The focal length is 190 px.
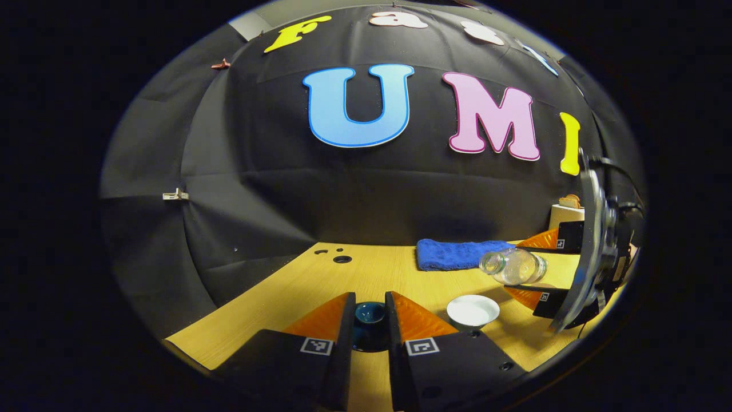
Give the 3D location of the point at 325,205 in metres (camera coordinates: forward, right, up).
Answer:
(0.560, -0.127, 0.008)

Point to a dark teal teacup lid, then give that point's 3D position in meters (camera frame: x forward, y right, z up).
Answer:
(370, 319), at (0.110, 0.004, -0.093)

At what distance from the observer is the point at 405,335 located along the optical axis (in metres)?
0.075

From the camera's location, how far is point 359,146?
17.85 inches

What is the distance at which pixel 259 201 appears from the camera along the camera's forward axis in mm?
561

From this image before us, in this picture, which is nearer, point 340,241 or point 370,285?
point 370,285

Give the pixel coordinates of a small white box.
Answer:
[565,214]

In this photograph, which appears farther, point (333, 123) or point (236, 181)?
point (236, 181)

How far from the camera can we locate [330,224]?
59.1 cm

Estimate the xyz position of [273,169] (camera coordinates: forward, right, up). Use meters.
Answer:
(0.519, -0.300, 0.141)

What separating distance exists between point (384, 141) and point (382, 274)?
1.277 ft

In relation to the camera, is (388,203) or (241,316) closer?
(241,316)

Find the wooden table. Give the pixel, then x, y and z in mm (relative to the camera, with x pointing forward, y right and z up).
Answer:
(366,269), at (456, 1, -184)

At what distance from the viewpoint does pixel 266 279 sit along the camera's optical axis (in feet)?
1.158

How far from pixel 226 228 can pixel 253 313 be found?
1.438 ft

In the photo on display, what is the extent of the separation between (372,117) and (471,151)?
297mm

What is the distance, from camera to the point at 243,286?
0.453m

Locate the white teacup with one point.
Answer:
(472, 311)

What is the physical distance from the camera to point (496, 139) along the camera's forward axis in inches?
15.52

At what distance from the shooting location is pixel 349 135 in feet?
1.467

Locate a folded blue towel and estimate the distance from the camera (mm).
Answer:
(457, 254), 462 mm

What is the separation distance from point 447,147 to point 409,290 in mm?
420
